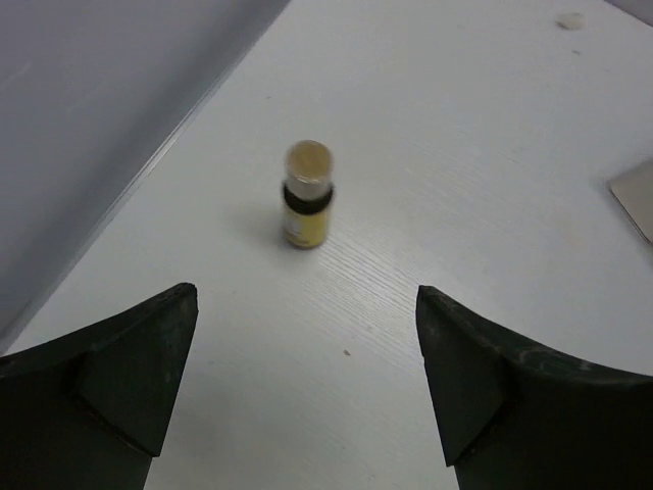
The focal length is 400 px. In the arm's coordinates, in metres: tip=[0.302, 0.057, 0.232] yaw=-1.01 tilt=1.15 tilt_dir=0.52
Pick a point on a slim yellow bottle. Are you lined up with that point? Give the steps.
Slim yellow bottle: pixel (309, 160)
Going straight down, the gripper lands at: (293, 331)
Error right in the image: about 0.005 m
Error up in the image: about 0.090 m
Image right, in the arm's axes = (cos(yaw), sin(yaw)) = (cos(-1.01), sin(-1.01)) = (0.532, -0.847)
Image up, in the arm's axes = (-sin(yaw), cos(yaw)) = (0.847, 0.532)
Move = error right * image right + error up * image up = 0.005 * (0.532, -0.847) + 0.090 * (0.847, 0.532) = (0.079, 0.044) m
Goal = tip + move = (0.302, 0.057) + (0.079, 0.044) = (0.381, 0.101) m
Distance to move = sqrt(0.079^2 + 0.044^2) = 0.090 m
Lined up (within 0.02 m)? 0.090 >= 0.02, so no
